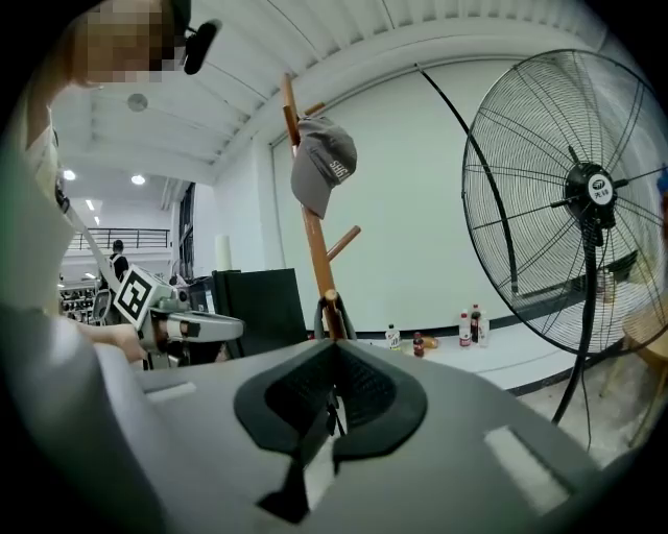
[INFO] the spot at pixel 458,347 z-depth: 75.2 centimeters.
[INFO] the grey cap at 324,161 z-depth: 28.3 centimeters.
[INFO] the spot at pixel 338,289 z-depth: 124.3 centimeters.
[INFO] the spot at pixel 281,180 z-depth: 151.8 centimeters.
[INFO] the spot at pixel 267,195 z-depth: 147.3 centimeters.
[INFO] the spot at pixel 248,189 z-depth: 144.7 centimeters.
